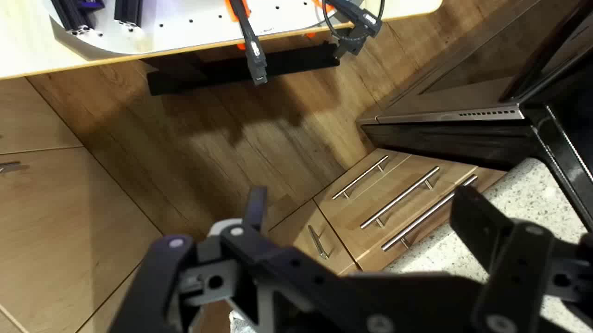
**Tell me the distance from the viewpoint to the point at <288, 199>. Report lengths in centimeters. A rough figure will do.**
135 centimeters

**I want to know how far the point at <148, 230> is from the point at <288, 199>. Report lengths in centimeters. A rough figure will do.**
51 centimeters

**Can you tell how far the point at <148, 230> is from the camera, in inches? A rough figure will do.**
45 inches

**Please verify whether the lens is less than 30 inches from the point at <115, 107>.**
no

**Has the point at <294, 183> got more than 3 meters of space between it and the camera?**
no

